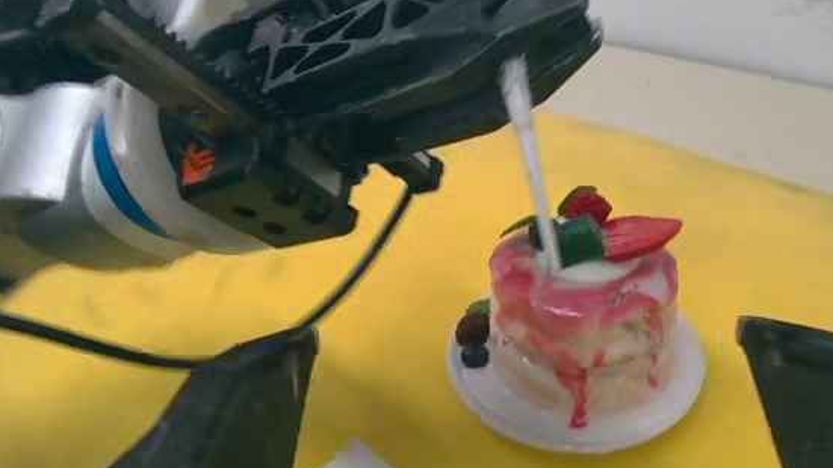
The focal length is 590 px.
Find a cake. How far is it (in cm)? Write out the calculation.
Location: (579, 341)
Opposite edges: (576, 428), (588, 188)
Size in pixels = sqrt((588 - 576)**2 + (428 - 188)**2) = 240 px
Real size ~ 10.3 cm
Depth = focal length * real size / size in pixels = 590 * 10.3 / 240 = 25.3 cm
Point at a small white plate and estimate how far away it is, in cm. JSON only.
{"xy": [535, 426], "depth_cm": 25.3}
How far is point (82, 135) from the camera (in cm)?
18.4
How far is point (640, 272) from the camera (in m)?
0.235
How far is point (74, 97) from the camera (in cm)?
18.9
